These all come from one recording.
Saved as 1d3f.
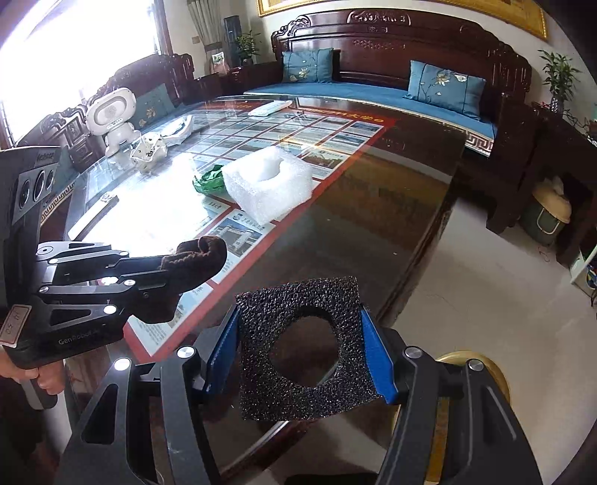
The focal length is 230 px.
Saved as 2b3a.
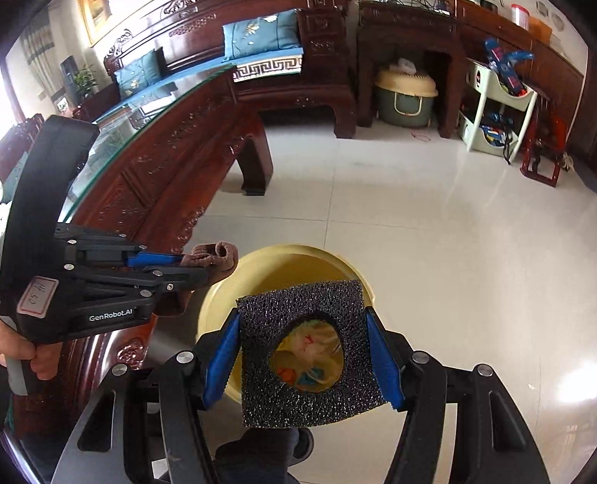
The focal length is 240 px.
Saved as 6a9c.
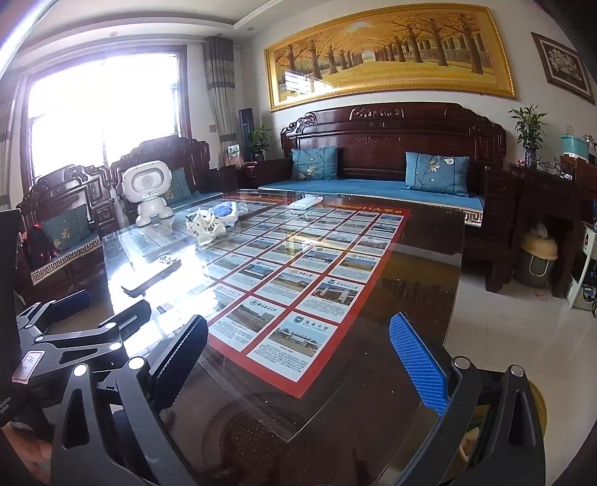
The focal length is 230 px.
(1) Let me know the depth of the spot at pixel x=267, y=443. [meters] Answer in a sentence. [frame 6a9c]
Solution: Along the camera's viewing axis, the spot at pixel x=267, y=443 is 0.148 metres out.
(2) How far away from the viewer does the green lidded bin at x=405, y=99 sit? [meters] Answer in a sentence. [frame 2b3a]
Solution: Measured from the camera, the green lidded bin at x=405, y=99 is 0.941 metres away.
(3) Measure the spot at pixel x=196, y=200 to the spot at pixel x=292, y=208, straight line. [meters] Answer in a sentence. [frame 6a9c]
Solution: A straight line from the spot at pixel x=196, y=200 to the spot at pixel x=292, y=208 would be 1.274 metres long.
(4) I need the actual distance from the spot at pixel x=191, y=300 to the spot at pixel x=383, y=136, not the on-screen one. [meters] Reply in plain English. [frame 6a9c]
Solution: Straight-line distance, the spot at pixel x=191, y=300 to the spot at pixel x=383, y=136: 1.839 metres.
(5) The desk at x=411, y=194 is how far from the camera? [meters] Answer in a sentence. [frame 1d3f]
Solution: The depth at the desk at x=411, y=194 is 0.287 metres.
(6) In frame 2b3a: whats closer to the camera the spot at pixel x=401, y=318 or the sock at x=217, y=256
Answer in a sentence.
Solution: Between the spot at pixel x=401, y=318 and the sock at x=217, y=256, the one closer to the camera is the sock at x=217, y=256.
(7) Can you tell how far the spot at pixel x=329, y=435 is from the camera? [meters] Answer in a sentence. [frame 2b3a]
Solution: The camera sees the spot at pixel x=329, y=435 at a depth of 0.418 metres.
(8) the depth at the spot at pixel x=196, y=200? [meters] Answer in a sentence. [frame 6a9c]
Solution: The distance from the camera to the spot at pixel x=196, y=200 is 1.766 metres.
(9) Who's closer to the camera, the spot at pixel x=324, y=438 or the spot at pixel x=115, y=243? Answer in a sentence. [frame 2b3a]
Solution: Looking at the spot at pixel x=324, y=438 and the spot at pixel x=115, y=243, what sits nearer the lens is the spot at pixel x=115, y=243.
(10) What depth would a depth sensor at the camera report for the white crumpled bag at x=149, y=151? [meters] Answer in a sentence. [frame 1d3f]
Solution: The white crumpled bag at x=149, y=151 has a depth from the camera of 0.450 metres.
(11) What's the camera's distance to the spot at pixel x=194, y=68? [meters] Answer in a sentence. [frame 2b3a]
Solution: The estimated depth of the spot at pixel x=194, y=68 from the camera is 1.158 metres.
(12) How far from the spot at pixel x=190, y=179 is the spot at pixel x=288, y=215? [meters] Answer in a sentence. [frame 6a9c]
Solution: As the crow flies, the spot at pixel x=288, y=215 to the spot at pixel x=190, y=179 is 1.835 metres.
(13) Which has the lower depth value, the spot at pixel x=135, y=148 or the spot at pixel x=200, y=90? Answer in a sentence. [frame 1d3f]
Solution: Of the spot at pixel x=135, y=148 and the spot at pixel x=200, y=90, the one in front from the camera's view is the spot at pixel x=135, y=148.
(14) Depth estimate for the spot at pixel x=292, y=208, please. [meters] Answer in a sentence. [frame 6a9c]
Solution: The distance between the lens and the spot at pixel x=292, y=208 is 0.836 metres.
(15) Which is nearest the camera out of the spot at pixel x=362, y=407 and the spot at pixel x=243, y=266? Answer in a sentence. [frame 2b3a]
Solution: Of the spot at pixel x=362, y=407 and the spot at pixel x=243, y=266, the shallower in depth is the spot at pixel x=362, y=407.
